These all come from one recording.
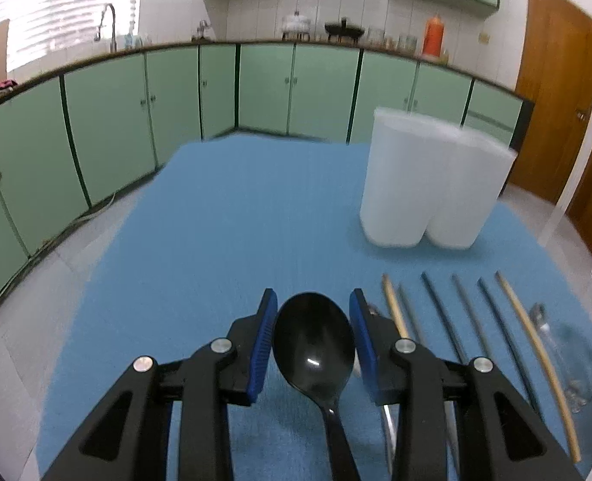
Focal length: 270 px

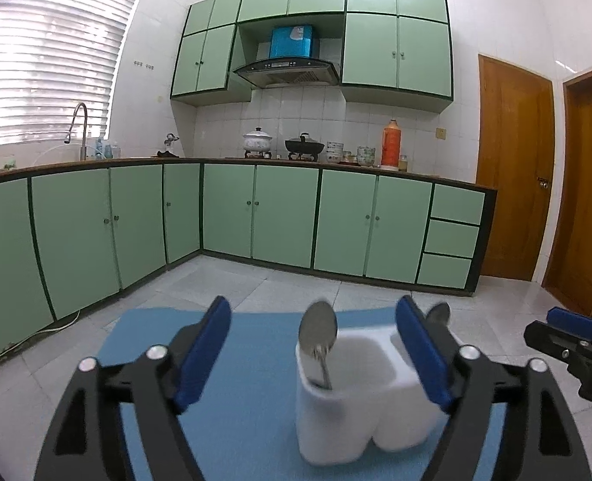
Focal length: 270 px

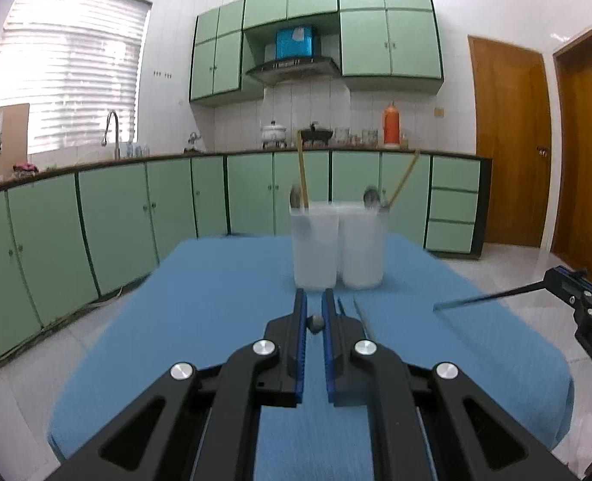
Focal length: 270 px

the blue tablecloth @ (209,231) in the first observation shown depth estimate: 25.7 centimetres
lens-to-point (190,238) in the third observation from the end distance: 24.7 centimetres
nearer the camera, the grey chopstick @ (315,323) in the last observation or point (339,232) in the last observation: the grey chopstick @ (315,323) in the last observation
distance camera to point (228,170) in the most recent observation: 220.1 centimetres
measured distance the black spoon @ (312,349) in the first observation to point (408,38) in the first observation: 186.1 centimetres
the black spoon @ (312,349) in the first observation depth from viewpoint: 9.3 centimetres
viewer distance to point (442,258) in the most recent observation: 174.9 centimetres
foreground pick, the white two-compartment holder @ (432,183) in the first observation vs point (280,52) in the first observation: the white two-compartment holder @ (432,183) in the first observation
